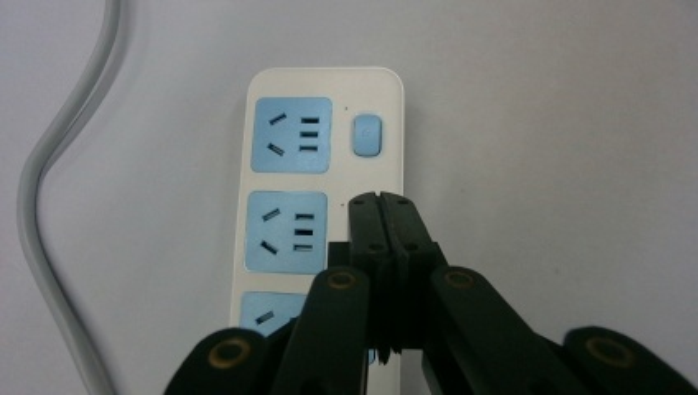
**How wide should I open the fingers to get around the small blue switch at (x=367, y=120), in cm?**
approx. 1.1cm

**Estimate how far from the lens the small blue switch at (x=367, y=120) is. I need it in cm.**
approx. 15.3cm

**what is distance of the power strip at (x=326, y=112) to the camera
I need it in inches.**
approx. 6.1in

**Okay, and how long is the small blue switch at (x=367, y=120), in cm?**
approx. 1.9cm

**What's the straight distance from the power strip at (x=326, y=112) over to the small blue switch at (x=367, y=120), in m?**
approx. 0.018m

